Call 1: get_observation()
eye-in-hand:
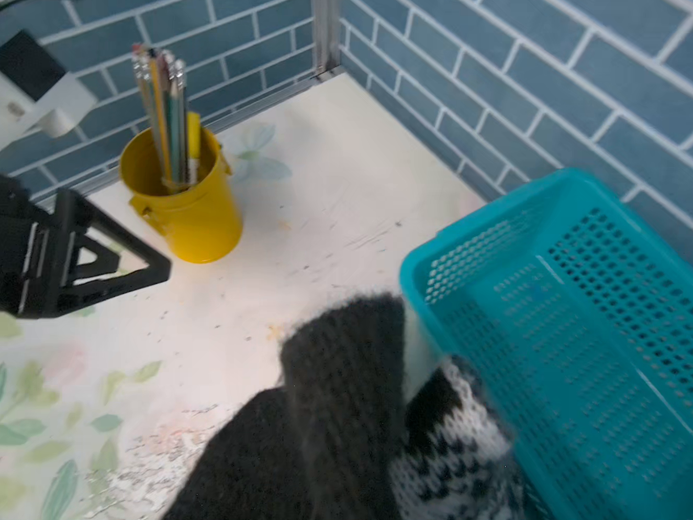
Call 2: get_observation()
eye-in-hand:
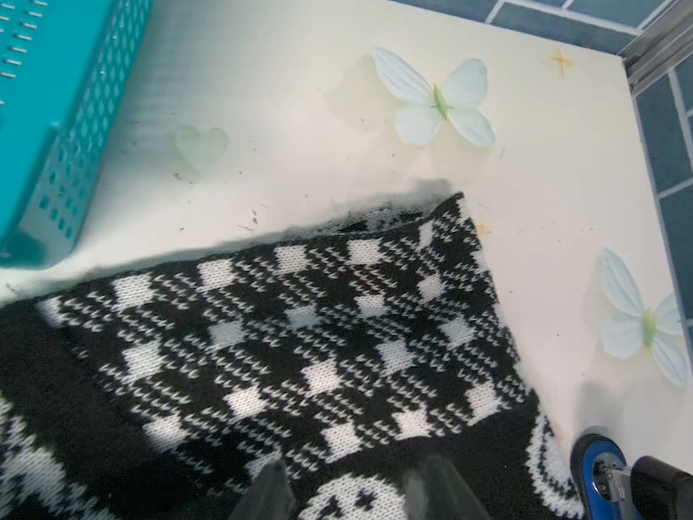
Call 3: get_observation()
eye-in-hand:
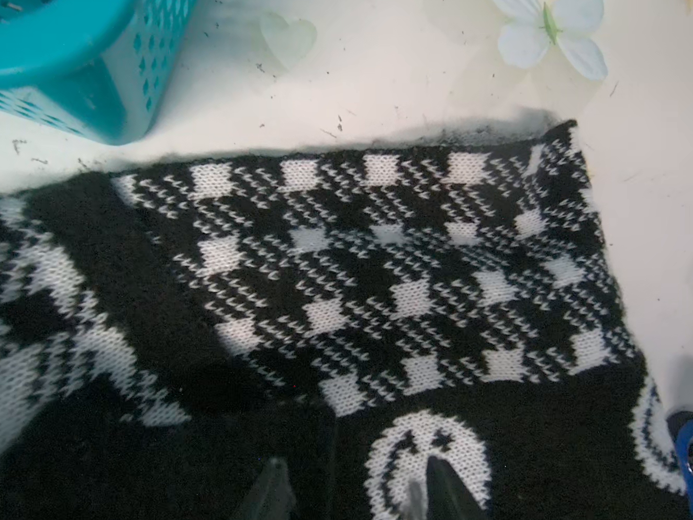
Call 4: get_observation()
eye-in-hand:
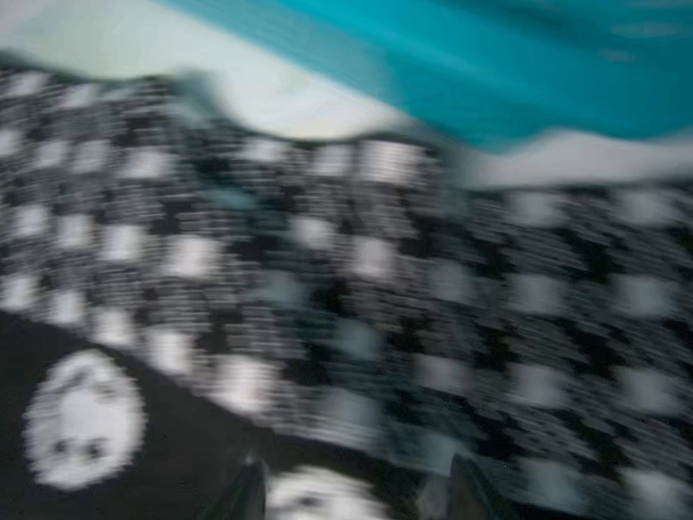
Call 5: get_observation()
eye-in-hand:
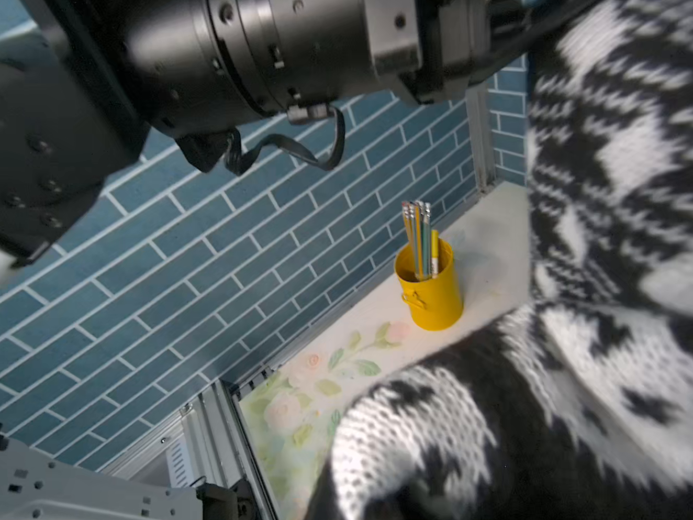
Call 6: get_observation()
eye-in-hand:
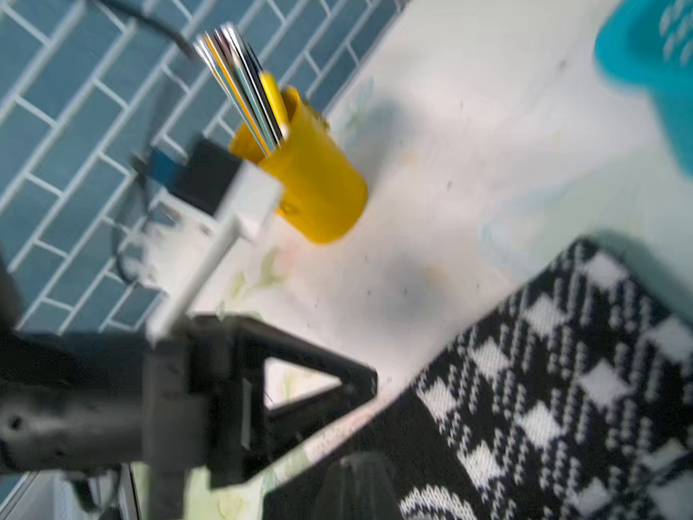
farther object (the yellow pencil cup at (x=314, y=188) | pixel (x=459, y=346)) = the yellow pencil cup at (x=314, y=188)
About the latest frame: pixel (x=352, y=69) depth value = 559mm
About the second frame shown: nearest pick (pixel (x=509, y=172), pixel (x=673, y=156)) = pixel (x=509, y=172)
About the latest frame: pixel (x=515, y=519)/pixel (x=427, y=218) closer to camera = pixel (x=515, y=519)
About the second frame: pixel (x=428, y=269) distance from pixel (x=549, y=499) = 149mm
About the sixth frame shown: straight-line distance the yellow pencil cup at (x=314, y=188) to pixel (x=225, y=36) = 139mm
